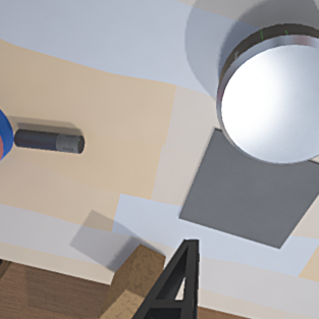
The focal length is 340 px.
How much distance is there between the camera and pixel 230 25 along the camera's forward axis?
0.204 meters

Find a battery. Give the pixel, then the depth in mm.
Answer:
(49,141), 270 mm

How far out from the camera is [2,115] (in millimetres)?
278

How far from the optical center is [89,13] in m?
0.220

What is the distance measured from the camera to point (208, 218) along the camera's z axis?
0.982 feet

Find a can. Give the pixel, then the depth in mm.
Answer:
(287, 94), 186 mm

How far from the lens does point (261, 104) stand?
19.3 cm

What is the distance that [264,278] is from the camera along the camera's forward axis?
1.101 feet

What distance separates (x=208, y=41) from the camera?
0.213 meters

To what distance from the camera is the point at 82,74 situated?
246 millimetres

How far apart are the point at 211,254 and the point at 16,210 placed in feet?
0.626

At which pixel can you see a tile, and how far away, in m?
(252,194), 0.274 m

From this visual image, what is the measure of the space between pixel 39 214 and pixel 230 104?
229mm

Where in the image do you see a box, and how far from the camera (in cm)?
[132,285], 30.3 cm

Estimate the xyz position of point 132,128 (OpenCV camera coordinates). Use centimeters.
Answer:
(-2.0, -2.4, 26.4)

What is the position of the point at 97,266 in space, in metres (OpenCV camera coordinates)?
(-0.064, 0.113, 0.373)
